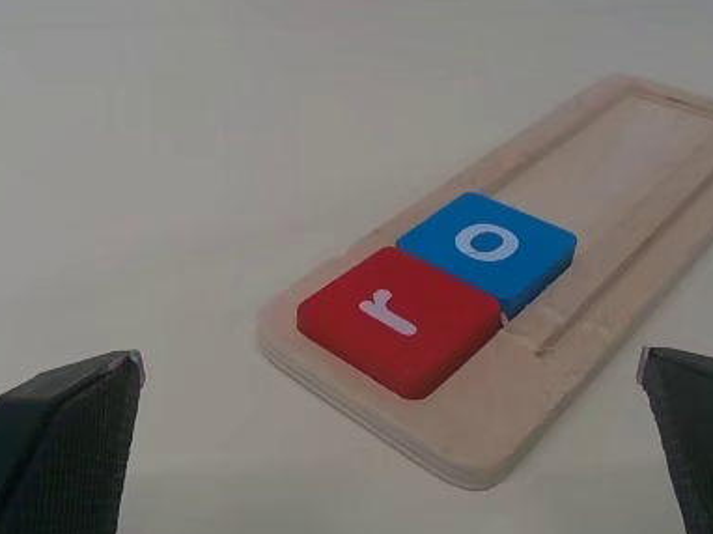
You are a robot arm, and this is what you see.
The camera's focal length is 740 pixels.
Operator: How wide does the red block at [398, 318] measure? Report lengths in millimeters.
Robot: The red block at [398, 318] is approximately 34 mm in width.
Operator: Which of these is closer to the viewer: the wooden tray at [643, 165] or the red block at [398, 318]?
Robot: For the wooden tray at [643, 165] versus the red block at [398, 318], closer to the camera is the red block.
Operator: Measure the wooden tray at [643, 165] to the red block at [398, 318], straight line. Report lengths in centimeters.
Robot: Taking depth into account, the wooden tray at [643, 165] and the red block at [398, 318] are 10.4 cm apart.
